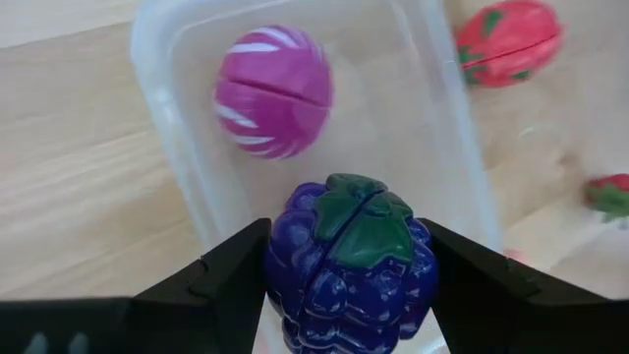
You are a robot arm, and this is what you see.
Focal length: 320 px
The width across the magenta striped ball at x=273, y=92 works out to 4.7 centimetres.
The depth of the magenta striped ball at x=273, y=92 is 11.9 centimetres.
